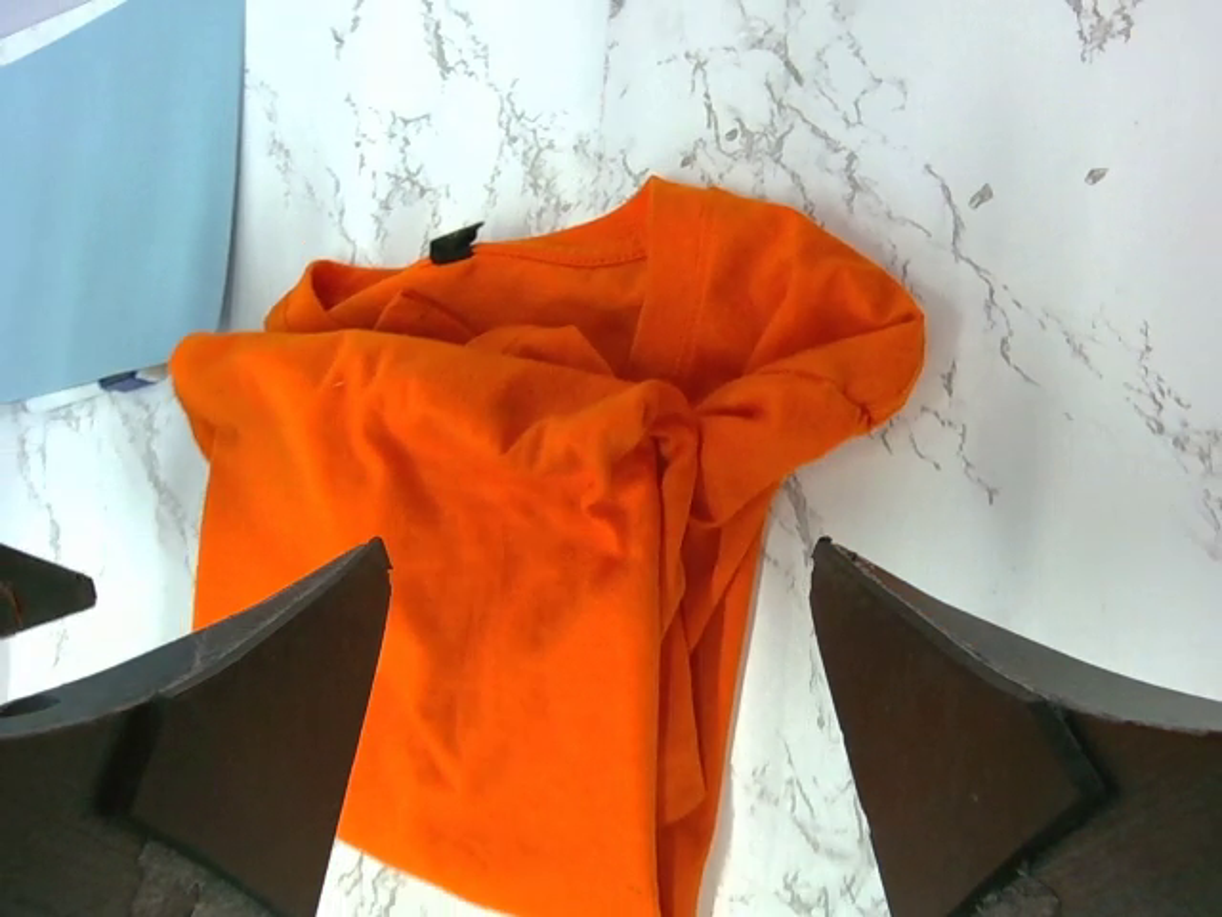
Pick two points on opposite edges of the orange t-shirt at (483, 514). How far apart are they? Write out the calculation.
Real size ≈ 23.3 cm
Opposite edges: (348, 840), (607, 216)
Size in pixels = √((607 − 348)² + (840 − 216)²) = 676 px
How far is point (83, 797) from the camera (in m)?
0.063
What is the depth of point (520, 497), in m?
0.225
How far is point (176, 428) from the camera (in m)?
0.367
